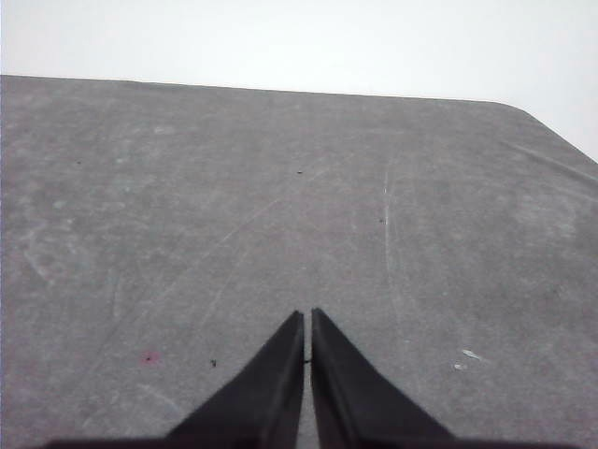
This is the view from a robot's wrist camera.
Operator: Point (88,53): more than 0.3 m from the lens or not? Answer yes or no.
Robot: yes
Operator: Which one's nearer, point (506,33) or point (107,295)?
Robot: point (107,295)
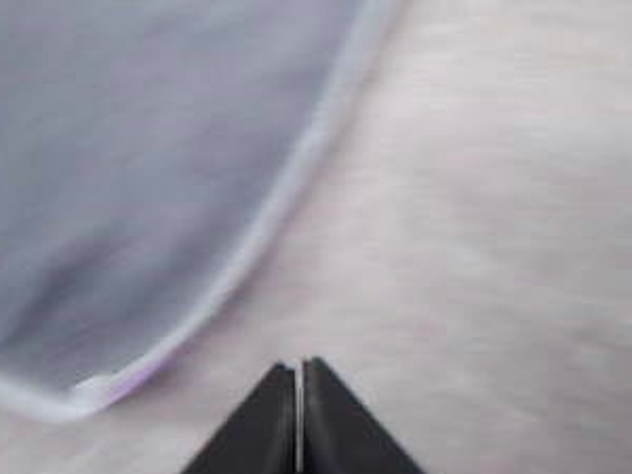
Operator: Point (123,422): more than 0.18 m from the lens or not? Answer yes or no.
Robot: yes
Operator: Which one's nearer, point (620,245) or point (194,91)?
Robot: point (620,245)
